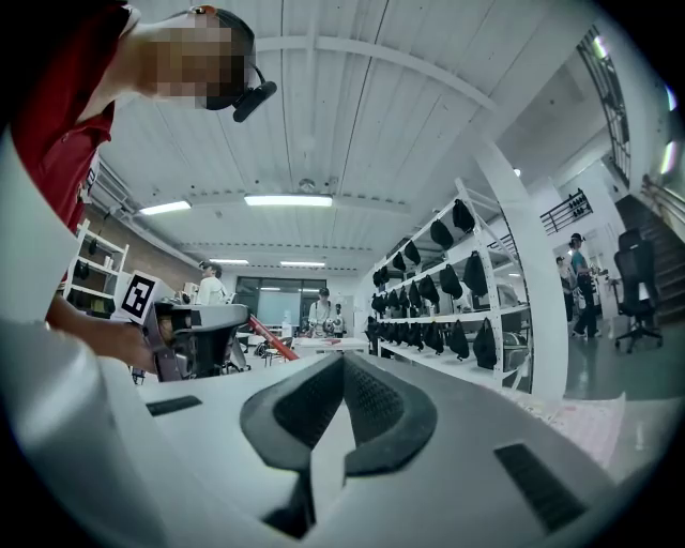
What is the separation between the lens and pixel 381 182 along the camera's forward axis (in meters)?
2.172

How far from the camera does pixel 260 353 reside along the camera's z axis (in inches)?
144.70

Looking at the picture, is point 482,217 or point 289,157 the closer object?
point 482,217

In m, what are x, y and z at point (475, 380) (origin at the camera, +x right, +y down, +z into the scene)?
(0.846, 0.692, 0.751)

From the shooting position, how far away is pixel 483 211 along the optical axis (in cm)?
111.7

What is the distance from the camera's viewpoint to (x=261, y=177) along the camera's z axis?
1980mm

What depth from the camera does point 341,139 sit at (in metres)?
1.535

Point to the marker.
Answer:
(264, 334)

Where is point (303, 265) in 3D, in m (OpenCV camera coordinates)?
(-1.230, -0.212, 4.797)

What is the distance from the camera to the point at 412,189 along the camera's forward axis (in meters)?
2.269

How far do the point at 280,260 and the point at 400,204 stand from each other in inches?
138.95

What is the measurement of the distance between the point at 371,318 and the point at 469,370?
2.077m

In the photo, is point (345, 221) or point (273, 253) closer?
point (345, 221)

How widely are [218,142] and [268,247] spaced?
290.6 centimetres

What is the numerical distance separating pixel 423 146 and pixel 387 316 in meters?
2.342

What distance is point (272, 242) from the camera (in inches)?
153.30

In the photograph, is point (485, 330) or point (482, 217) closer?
point (485, 330)

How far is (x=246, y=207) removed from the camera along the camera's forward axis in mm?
2576
